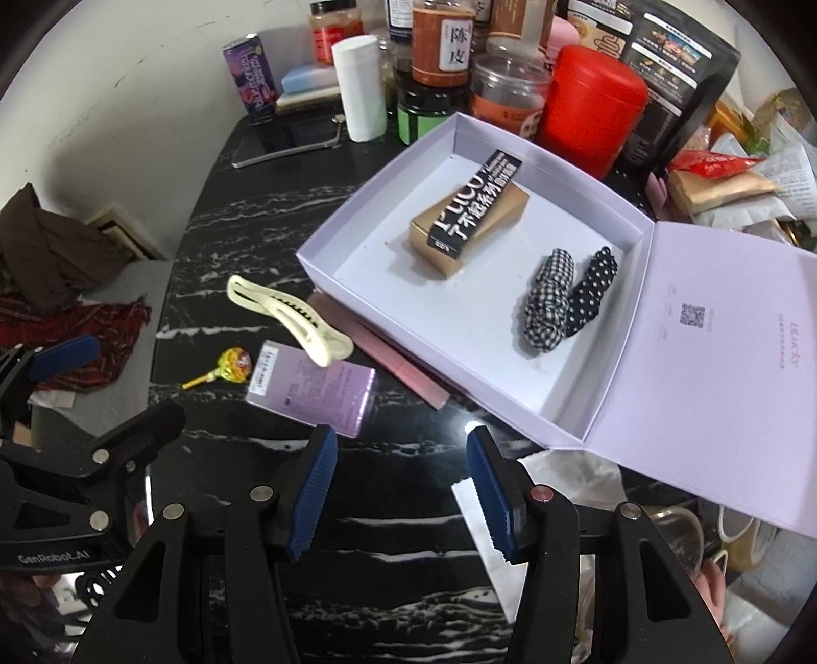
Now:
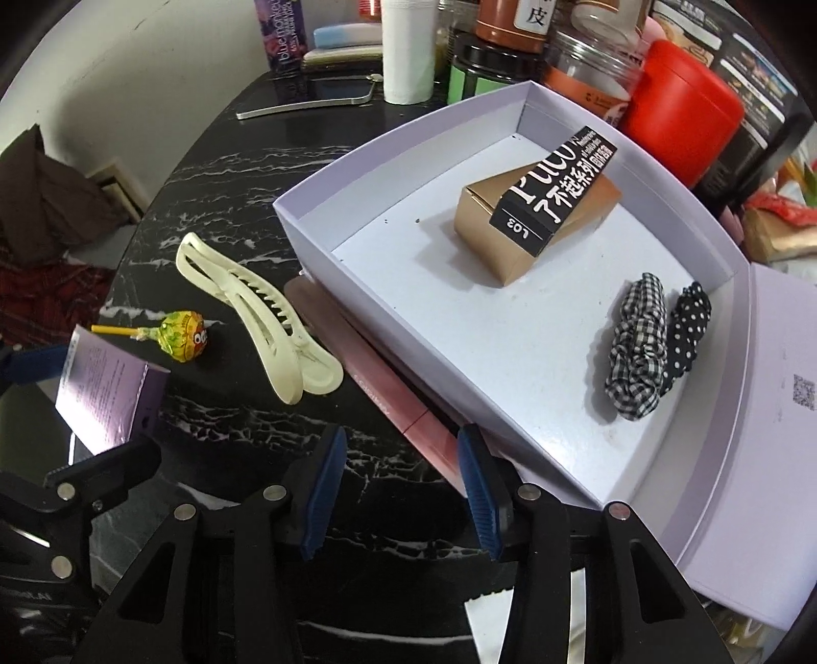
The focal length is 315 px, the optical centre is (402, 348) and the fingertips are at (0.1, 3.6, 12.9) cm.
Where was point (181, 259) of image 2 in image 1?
[232, 293]
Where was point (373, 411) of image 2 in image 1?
[374, 364]
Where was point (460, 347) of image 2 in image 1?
[423, 321]
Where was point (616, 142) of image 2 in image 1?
[525, 154]
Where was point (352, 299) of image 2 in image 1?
[350, 303]
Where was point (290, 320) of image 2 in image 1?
[315, 319]
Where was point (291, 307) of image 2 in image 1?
[314, 310]
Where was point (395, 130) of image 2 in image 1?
[364, 187]
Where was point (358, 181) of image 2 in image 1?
[345, 226]
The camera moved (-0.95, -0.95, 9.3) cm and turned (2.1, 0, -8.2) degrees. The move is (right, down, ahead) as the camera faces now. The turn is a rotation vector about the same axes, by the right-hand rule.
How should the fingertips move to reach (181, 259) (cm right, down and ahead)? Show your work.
Match in image 1: (232, 293)
Lens distortion: too large to triangulate
Estimated depth ≈ 13.0 cm
Right of the camera ≈ -11.5 cm
Down from the camera ≈ -4.6 cm
From the fingertips = (right, down, depth) - fingertips = (-11.5, -4.6, 13.0) - (0.1, 3.6, 12.9) = (-11.6, -8.2, 0.1) cm
If I closed now, would that point be between the fingertips? no
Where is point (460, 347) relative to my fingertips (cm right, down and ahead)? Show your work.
Match in image 1: (423, 321)
Lens distortion: small
Corrected for the turn = (423, 321) rotated by (-2.1, 0, 8.2) degrees = (426, 336)
Disparity in x = 426 - 460 = -34 px
Pixels from centre = 426 - 402 = 24 px
Depth = (focal length × move right - pixels from centre × move ahead) / disparity = (315 × (-0.95) - 24 × 9.3) / (-34) = (-299.25 - 223.2) / (-34) = -522.45 / (-34) = 15.4 cm
Right of the camera = (x - centre x) × depth / focal length = (460 - 402) × 15.4 / 315 = 2.8 cm
Down from the camera = (y - centre y) × depth / focal length = (347 - 348) × 15.4 / 315 = 0.0 cm
From the fingertips = (right, down, depth) - fingertips = (2.8, 0.0, 15.4) - (0.1, 3.6, 12.9) = (2.7, -3.6, 2.5) cm
If I closed now, would that point be between the fingertips? no
